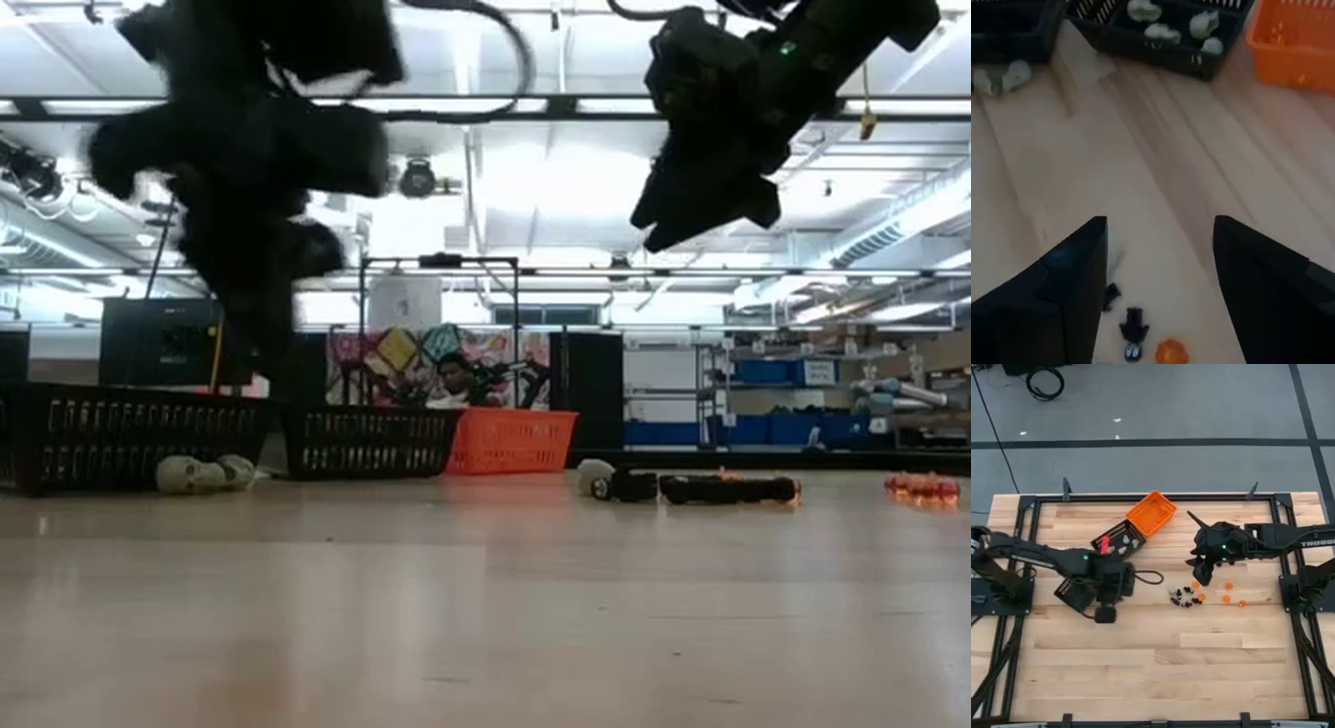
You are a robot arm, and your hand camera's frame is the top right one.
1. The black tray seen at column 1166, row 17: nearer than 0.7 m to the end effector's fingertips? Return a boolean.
True
